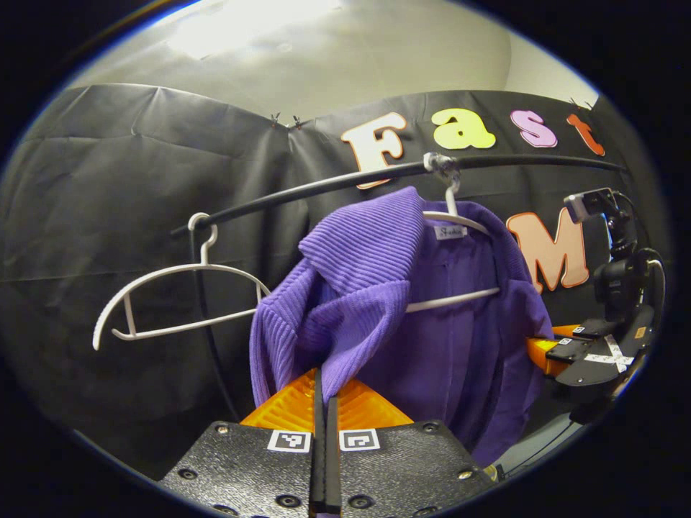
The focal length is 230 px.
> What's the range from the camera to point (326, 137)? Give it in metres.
0.98 m
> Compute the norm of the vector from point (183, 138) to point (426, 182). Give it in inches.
32 in
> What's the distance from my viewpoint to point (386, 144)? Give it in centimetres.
81 cm
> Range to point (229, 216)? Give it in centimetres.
30 cm
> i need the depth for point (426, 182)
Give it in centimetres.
73 cm
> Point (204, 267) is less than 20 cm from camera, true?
No
